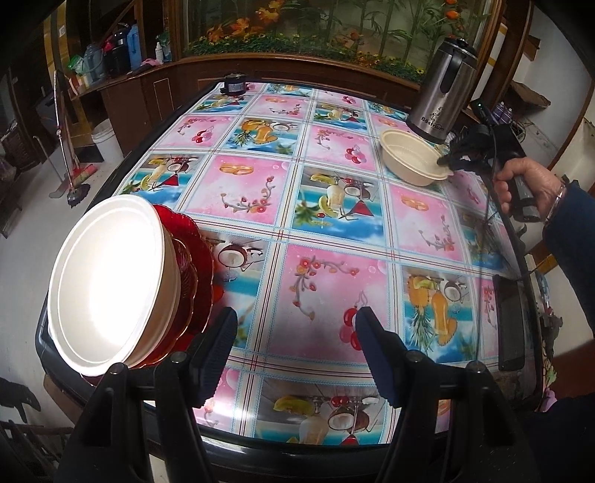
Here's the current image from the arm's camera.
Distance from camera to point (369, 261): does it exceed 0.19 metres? Yes
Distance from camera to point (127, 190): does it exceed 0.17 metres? Yes
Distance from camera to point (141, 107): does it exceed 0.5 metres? Yes
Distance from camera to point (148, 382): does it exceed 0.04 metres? Yes
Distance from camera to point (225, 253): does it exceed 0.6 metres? No
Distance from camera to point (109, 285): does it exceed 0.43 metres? No
